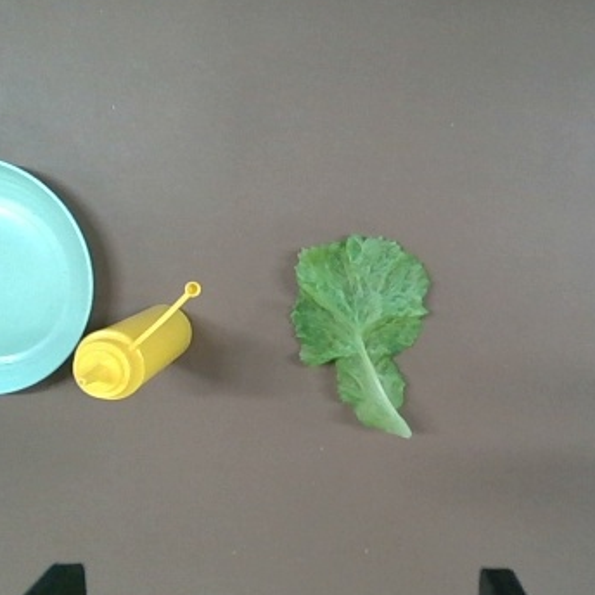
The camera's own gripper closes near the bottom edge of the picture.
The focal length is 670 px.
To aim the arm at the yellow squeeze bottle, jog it 12.0 cm to the left and 2.0 cm up.
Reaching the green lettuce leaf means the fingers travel 3.7 cm to the right, 3.9 cm up and 39.4 cm forward.
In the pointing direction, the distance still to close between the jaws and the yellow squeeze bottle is 27.4 cm.
